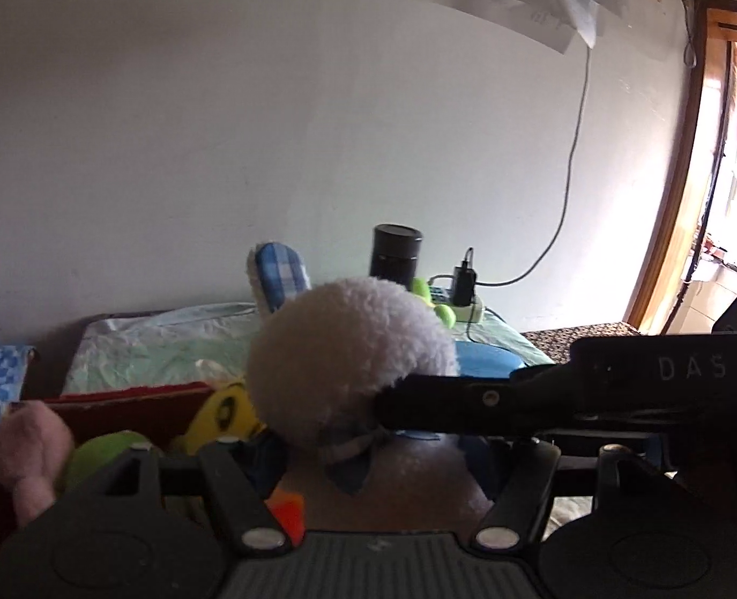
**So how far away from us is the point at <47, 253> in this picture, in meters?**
0.488 meters.

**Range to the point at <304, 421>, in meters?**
0.114 meters.

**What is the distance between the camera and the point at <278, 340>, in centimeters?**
12.4 centimeters.

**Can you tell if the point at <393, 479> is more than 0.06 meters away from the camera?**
Yes.

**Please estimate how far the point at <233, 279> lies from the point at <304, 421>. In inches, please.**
23.1 inches.

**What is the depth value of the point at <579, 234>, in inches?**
39.2 inches.

